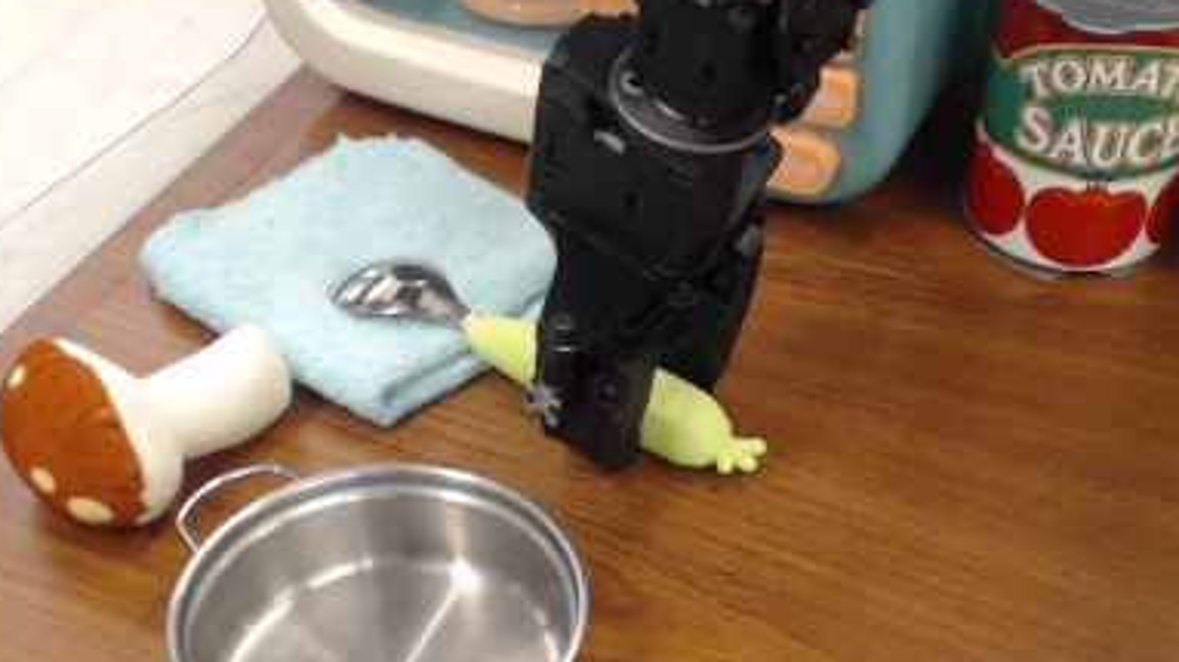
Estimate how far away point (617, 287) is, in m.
0.459
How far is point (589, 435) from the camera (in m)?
0.502
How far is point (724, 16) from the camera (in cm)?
40.8
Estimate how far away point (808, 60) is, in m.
0.425
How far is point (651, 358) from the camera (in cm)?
47.1
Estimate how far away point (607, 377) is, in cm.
46.9
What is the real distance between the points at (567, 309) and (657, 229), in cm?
3.0
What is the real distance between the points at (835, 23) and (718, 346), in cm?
11.5
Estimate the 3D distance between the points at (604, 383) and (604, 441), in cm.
2.2
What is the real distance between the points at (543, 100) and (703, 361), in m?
0.104
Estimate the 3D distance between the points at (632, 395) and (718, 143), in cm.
7.3
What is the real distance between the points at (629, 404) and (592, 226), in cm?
4.5
